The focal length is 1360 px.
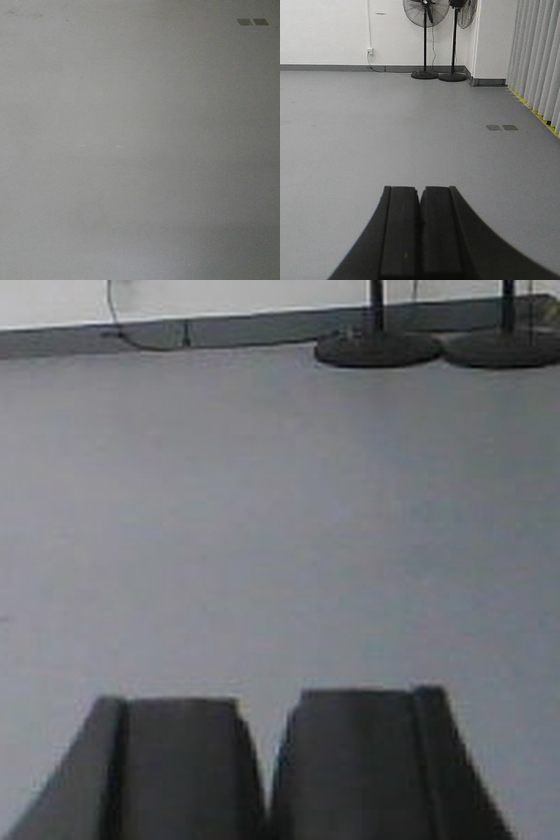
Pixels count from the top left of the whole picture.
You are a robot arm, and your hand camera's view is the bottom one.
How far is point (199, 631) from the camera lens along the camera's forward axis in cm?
236.1

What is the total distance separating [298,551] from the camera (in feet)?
8.799

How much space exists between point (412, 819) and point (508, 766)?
186.1 cm

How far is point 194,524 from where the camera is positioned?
283.9 cm

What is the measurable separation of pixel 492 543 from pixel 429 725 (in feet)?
8.511

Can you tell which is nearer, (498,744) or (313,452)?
(498,744)

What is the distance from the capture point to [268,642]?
231.4 cm

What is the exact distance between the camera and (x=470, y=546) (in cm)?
267.2

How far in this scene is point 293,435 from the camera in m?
3.397

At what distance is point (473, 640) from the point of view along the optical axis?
7.516 feet

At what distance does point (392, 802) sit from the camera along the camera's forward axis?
0.351 ft

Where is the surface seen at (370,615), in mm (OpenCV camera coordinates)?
(159, 96, 2391)

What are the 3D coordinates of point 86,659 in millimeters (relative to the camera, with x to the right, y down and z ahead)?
(-321, 164, 2288)

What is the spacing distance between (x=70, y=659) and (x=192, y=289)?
2.217 meters

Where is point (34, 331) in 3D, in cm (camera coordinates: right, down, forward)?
(-77.8, -72.4, 427.0)

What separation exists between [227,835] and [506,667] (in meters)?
2.119

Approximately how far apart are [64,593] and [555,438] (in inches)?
52.61

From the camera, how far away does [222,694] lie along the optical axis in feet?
6.679

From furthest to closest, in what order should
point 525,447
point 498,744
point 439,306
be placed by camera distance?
point 439,306, point 525,447, point 498,744

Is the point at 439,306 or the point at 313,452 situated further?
the point at 439,306

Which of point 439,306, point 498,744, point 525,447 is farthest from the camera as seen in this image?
point 439,306

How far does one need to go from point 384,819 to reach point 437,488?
291.3cm
